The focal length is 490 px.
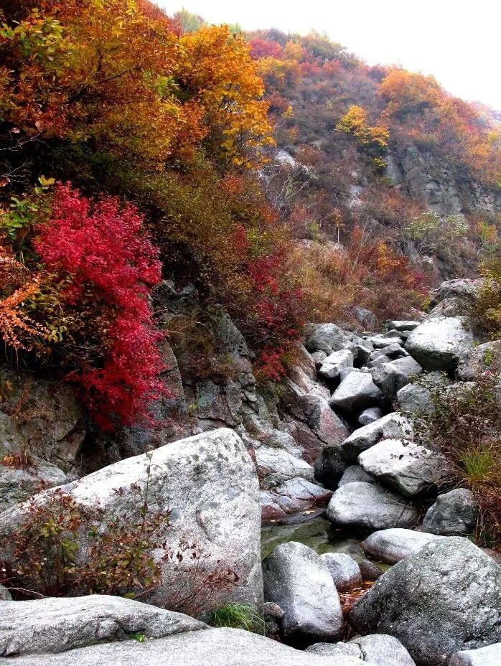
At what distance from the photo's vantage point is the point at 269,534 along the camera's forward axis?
7.51 meters

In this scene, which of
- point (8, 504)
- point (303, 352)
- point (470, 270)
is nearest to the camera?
point (8, 504)

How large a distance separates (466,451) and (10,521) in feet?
20.3

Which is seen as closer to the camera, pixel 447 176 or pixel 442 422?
pixel 442 422

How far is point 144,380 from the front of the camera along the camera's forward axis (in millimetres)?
6570

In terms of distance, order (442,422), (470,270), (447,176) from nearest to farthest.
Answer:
1. (442,422)
2. (470,270)
3. (447,176)

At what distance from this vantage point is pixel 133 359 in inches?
251

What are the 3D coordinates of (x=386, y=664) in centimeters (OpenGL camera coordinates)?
(110, -268, -400)

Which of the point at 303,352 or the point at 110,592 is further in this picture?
the point at 303,352

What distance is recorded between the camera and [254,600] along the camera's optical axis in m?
4.41

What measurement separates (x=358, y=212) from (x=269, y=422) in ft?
67.8

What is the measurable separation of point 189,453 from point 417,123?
125ft

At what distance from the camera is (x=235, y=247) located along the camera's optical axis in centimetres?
1134

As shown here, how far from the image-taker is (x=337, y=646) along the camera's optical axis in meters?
4.25

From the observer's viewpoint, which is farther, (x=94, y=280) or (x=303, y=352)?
(x=303, y=352)

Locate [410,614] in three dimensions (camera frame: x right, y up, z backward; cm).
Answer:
(148, -261, -458)

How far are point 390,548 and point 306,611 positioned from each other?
2.13 metres

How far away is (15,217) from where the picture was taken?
5781 millimetres

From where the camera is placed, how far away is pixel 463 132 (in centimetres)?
3706

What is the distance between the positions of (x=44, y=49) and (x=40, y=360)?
391cm

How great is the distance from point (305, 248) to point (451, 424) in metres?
14.9

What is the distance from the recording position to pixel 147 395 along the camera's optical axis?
6844 mm

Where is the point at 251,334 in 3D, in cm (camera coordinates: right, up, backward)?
(3, -3, -1220)
